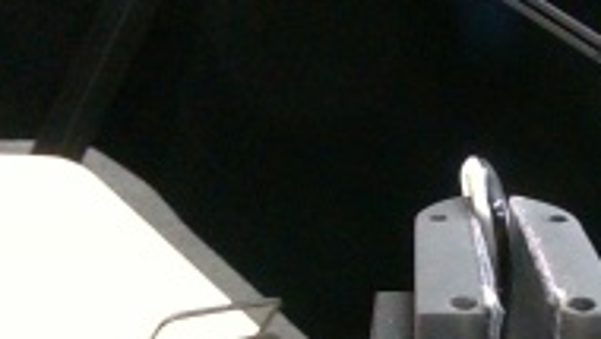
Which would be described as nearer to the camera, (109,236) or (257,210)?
(109,236)

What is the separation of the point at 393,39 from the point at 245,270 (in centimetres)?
58.6

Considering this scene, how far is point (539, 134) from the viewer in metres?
1.178

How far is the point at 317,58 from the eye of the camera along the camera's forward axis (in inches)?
56.70

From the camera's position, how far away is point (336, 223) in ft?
4.603

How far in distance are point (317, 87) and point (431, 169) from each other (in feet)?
1.000

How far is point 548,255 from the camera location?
0.085m

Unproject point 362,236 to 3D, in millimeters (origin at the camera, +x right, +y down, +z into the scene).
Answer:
(126, 133, 1372)

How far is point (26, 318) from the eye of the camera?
437mm

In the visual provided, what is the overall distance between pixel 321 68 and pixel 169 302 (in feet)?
3.198

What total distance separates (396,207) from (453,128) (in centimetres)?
19.1

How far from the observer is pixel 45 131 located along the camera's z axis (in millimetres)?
1667

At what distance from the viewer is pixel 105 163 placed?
1728mm

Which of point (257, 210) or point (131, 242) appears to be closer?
point (131, 242)

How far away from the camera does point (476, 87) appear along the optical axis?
1.246 metres

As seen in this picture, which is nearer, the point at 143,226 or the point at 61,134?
the point at 143,226

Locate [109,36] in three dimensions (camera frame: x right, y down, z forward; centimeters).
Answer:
(-39.8, -28.3, 159.5)

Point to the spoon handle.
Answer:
[482, 182]
